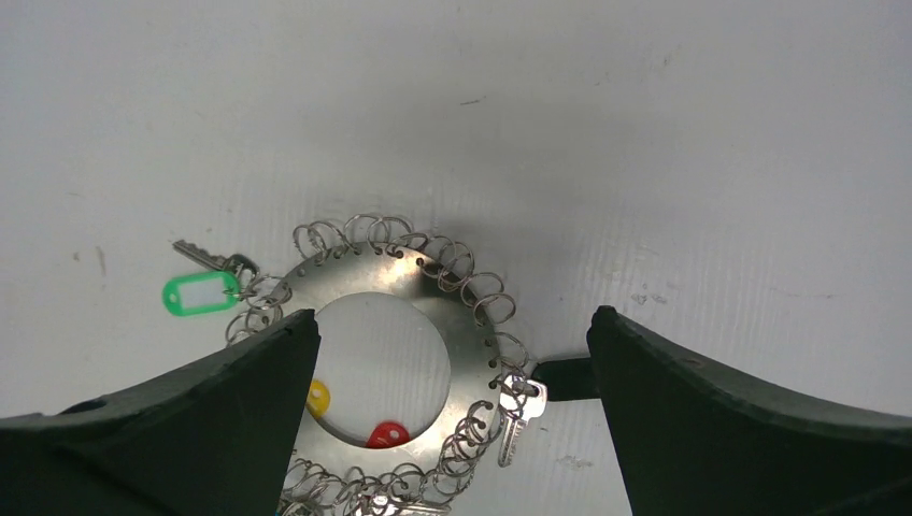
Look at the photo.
Q: Facing the lens head-on, would the green-tagged key at (x=198, y=292) be off to your right or left?
A: Right.
Q: If the image were flipped top to bottom before planning, on which side, left or right, would the green-tagged key at (x=198, y=292) appear?
A: Left.
Q: Treated as a south-up map, would the red key at (x=390, y=434) lie to the south of the green-tagged key at (x=198, y=292)?
A: No.
